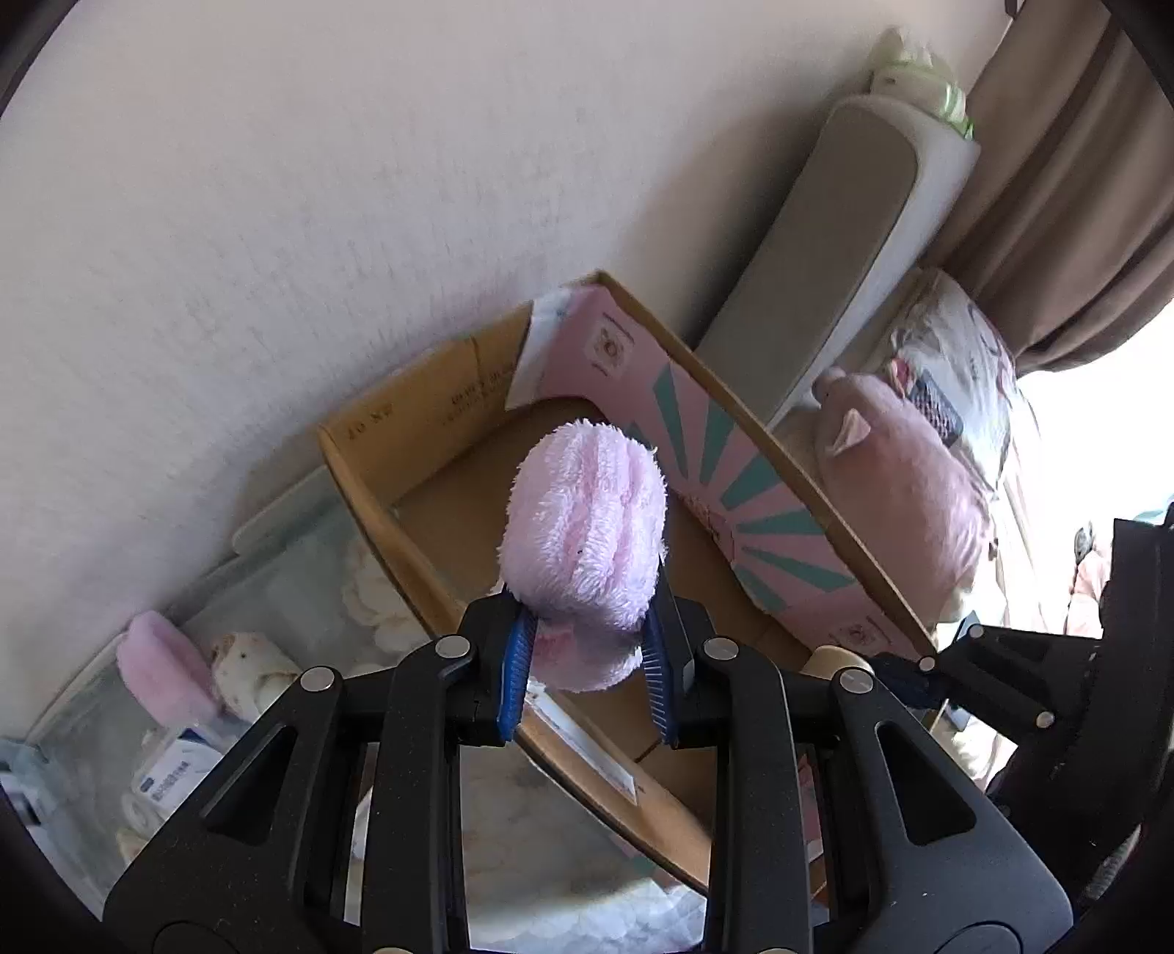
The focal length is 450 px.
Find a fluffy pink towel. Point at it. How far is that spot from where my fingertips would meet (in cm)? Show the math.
Where the fingertips would meet: pixel (585, 591), depth: about 13.1 cm
Fluffy pink towel: pixel (580, 544), depth: about 9.7 cm
Ahead = object depth - fingertip depth = 9.7 - 13.1 = -3.4 cm
Right of the fingertips: about -0.1 cm
Down from the fingertips: about -2.0 cm
Distance = sqrt(ahead^2 + right^2 + down^2) = sqrt((-3.4)^2 + (-0.1)^2 + (-2.0)^2) = 3.9 cm
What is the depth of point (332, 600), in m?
0.263
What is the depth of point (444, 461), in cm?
30.4
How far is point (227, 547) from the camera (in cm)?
21.7
